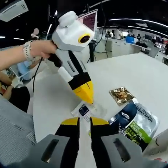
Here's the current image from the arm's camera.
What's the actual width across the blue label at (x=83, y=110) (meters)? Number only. 0.023
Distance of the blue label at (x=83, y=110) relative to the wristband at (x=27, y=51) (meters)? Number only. 0.217
